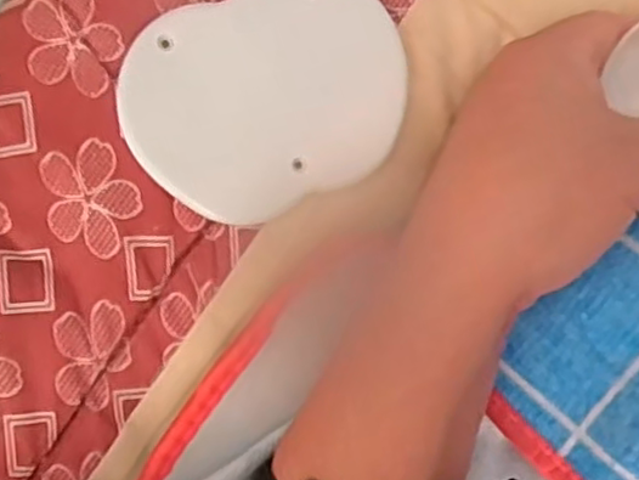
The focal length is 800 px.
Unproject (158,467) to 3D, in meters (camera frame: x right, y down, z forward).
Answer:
(-0.058, 0.081, 0.287)

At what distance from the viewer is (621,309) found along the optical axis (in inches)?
11.92

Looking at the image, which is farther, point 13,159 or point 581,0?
point 581,0

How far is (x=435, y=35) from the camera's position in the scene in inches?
12.31

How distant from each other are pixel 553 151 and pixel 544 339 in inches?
3.34

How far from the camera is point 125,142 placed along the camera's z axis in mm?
288

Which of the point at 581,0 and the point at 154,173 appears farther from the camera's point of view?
the point at 581,0

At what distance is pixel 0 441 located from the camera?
288mm

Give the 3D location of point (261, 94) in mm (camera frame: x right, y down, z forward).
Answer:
(-21, -53, 294)

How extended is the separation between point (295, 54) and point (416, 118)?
2.10 inches

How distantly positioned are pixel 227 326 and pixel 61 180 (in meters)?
0.080

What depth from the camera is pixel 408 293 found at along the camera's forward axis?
239mm

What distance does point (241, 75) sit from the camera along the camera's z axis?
29.2cm

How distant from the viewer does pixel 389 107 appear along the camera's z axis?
307mm

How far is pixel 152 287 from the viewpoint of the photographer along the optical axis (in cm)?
29.6

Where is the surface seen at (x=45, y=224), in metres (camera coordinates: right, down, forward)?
(-0.100, -0.006, 0.292)

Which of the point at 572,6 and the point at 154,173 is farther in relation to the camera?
the point at 572,6

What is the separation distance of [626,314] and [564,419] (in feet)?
0.151

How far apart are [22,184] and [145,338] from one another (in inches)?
2.82

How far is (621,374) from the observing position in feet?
0.993

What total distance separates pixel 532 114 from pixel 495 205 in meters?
0.037
